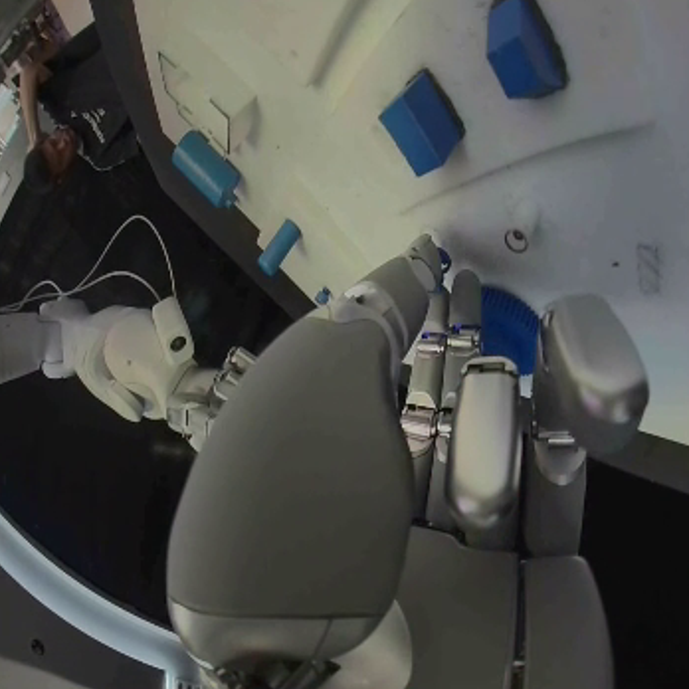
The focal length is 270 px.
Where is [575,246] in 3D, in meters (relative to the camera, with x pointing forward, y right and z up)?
(0.078, 0.089, 0.033)

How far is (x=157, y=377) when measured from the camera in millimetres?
259

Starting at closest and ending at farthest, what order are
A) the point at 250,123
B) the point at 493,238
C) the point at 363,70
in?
1. the point at 363,70
2. the point at 493,238
3. the point at 250,123

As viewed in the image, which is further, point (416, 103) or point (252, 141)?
point (252, 141)

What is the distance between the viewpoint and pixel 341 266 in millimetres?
222

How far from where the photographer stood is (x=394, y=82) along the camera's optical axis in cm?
7.7

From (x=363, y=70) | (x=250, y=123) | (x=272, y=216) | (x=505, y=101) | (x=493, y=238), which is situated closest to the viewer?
(x=505, y=101)

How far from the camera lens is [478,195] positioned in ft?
0.319

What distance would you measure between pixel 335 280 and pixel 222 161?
137 mm

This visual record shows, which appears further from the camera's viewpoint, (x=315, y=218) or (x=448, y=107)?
(x=315, y=218)

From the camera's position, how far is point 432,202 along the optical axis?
0.119 meters

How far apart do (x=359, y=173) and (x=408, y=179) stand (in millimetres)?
34

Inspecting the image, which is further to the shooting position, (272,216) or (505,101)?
(272,216)

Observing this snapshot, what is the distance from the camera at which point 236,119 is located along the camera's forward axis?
0.444 feet

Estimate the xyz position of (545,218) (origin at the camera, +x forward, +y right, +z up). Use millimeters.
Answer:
(81, 76, 41)

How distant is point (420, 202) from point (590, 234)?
7.5cm

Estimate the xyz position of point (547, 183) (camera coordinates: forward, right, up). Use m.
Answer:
(0.071, 0.070, 0.047)

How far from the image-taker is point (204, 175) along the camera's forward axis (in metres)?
0.204

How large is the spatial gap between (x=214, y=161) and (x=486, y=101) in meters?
0.223

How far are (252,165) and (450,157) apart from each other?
0.575 feet

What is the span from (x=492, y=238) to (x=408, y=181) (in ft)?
0.143

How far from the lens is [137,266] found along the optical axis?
2.548ft

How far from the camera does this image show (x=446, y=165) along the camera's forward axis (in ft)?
0.295
